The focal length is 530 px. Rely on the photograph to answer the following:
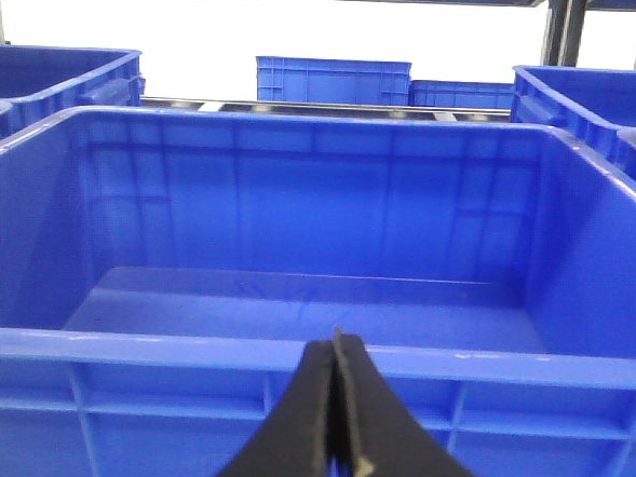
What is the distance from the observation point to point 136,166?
1.589 ft

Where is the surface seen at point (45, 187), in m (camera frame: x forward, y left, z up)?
(0.415, 0.210, 0.040)

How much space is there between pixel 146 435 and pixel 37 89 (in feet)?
2.41

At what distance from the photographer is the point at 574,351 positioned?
391 millimetres

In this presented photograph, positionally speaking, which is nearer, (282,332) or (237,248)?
(282,332)

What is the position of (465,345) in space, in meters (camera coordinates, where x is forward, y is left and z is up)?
(0.443, -0.123, -0.089)

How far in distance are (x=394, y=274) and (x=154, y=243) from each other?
0.24 m

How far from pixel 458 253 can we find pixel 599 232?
15.9 centimetres

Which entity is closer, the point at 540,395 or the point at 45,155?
the point at 540,395

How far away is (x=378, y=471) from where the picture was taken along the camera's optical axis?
2.66 inches

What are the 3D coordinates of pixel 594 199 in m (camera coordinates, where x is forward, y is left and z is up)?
(0.376, -0.195, 0.028)

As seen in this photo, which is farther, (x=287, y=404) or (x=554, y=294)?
(x=554, y=294)

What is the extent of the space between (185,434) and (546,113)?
0.54 m

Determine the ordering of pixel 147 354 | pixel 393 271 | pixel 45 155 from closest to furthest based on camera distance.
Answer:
pixel 147 354 < pixel 45 155 < pixel 393 271

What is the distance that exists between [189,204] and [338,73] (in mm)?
1086

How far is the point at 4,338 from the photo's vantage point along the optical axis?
0.626 feet

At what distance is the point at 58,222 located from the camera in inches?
17.15

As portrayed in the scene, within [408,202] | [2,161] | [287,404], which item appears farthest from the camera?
[408,202]

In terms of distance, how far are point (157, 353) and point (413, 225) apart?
351 millimetres

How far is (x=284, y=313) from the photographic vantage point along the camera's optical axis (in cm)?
47.7

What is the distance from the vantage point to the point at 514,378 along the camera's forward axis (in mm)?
181

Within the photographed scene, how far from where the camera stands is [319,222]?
50.3cm

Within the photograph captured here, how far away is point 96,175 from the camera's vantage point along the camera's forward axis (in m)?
0.48
